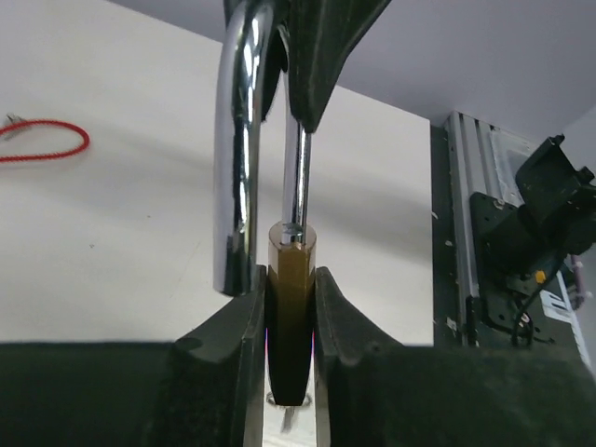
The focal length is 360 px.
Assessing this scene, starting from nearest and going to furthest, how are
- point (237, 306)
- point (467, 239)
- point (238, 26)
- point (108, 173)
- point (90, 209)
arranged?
point (238, 26) < point (237, 306) < point (90, 209) < point (108, 173) < point (467, 239)

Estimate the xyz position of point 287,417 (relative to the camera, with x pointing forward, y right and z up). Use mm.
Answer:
(264, -10, -139)

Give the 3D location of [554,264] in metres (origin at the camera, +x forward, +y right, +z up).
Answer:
(0.381, 0.271, -0.038)

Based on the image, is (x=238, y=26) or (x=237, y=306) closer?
(x=238, y=26)

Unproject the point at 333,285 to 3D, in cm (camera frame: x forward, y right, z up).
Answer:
(12.0, 1.1, -1.9)

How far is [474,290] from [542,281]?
0.081 m

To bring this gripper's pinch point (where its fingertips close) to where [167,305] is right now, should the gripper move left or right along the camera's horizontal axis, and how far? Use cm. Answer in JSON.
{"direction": "left", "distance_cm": 10.5}

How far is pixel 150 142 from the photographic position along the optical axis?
1.328 ft

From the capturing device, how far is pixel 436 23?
1.790 ft

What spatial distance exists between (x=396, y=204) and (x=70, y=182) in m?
0.354

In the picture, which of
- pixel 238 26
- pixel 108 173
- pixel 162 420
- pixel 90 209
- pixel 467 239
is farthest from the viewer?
pixel 467 239

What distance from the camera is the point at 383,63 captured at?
0.604 metres

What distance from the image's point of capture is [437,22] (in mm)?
545

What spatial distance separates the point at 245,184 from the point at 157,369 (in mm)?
40

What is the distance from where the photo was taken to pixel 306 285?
0.109 metres

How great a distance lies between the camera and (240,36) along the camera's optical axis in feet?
0.216

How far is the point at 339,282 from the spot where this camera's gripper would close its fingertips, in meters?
0.211

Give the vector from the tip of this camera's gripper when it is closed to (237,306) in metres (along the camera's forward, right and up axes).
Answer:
(-0.050, -0.014, -0.003)

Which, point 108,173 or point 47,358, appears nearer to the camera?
point 47,358

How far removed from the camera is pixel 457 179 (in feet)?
1.705

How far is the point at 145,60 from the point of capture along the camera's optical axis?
1.644 ft

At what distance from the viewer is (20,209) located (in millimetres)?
316

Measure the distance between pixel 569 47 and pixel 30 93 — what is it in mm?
723

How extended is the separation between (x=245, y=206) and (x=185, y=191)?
0.328 meters

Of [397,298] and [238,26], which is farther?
[397,298]

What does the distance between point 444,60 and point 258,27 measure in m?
0.613

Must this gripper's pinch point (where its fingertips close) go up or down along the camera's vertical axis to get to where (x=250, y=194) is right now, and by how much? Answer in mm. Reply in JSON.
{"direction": "up", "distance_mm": 25}
